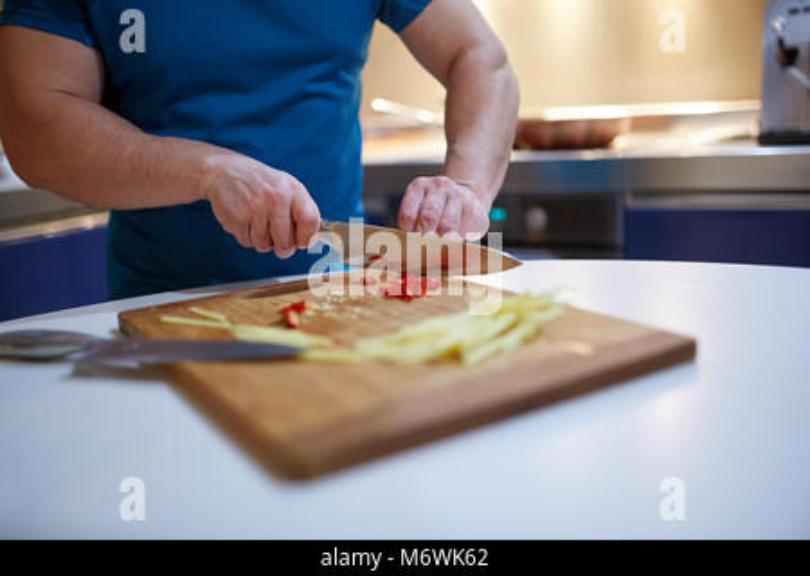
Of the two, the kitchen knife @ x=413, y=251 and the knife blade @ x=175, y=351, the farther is the kitchen knife.
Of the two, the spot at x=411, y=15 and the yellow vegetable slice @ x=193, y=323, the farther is the spot at x=411, y=15.
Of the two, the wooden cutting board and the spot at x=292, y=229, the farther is the spot at x=292, y=229.
